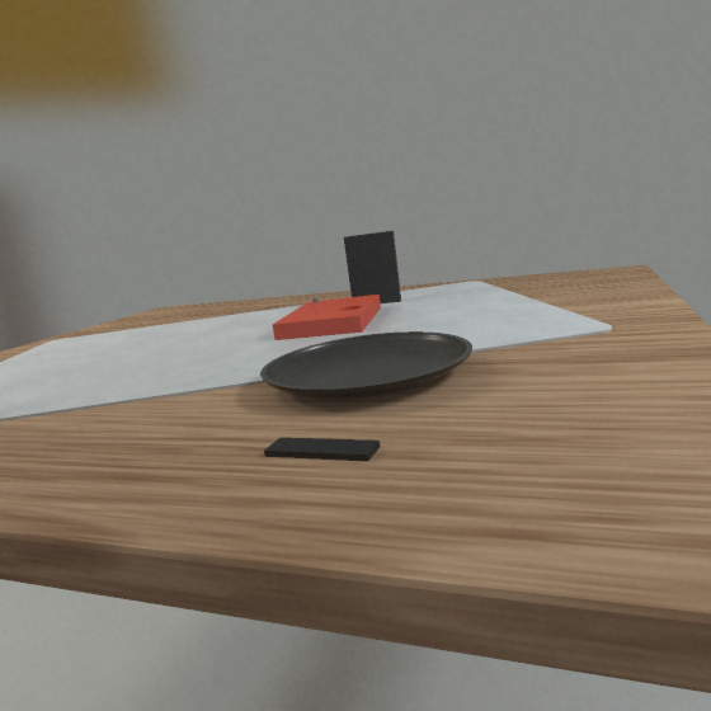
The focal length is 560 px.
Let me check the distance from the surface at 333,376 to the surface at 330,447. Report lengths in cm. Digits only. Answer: 14.0
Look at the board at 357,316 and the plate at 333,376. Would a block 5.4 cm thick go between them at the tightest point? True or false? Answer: True
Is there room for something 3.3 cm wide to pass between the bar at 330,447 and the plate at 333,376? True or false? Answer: True
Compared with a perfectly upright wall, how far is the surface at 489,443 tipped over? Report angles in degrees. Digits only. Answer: 90
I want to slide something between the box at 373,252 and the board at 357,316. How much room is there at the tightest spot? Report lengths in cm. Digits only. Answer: 3.9
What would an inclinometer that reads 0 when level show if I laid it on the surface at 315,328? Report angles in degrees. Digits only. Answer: 90
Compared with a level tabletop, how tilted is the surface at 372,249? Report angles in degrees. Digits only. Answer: 90
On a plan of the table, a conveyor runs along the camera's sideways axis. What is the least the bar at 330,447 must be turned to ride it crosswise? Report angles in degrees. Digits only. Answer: 66
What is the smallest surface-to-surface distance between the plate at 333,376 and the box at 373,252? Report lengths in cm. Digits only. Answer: 28.3
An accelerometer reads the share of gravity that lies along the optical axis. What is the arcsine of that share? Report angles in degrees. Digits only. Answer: 13
